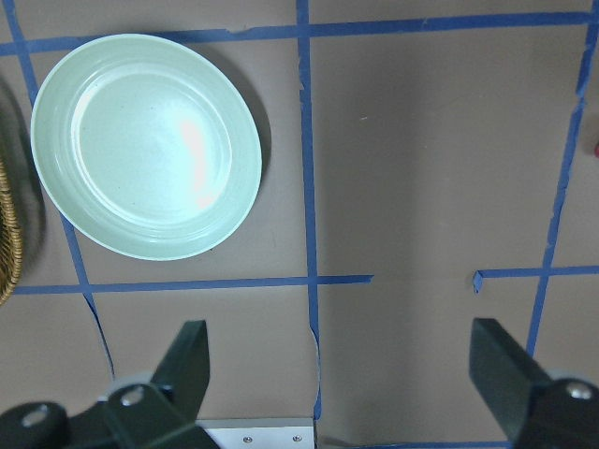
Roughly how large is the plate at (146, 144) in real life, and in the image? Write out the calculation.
True span ~ 19.5 cm
Opposite edges: (60, 61), (231, 232)
Span in pixels = sqrt((231 - 60)**2 + (232 - 61)**2) = 242 px
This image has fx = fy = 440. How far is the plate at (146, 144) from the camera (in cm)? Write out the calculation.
Depth = focal length * true span / span in pixels = 440 * 19.5 / 242 = 35.5 cm
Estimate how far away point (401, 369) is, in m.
0.496
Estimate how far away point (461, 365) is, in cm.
49.3
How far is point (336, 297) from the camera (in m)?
0.459
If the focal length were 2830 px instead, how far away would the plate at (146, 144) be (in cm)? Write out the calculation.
Depth = focal length * true span / span in pixels = 2830 * 19.5 / 242 = 228.0 cm
